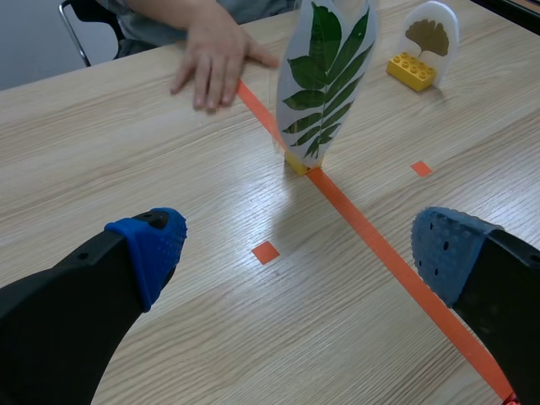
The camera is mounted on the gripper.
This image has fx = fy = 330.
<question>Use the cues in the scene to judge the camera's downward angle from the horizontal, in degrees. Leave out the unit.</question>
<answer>55</answer>
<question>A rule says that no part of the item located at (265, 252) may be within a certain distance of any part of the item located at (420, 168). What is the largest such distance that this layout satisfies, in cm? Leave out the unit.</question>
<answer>19.9</answer>
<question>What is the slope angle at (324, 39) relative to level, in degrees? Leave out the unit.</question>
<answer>89</answer>
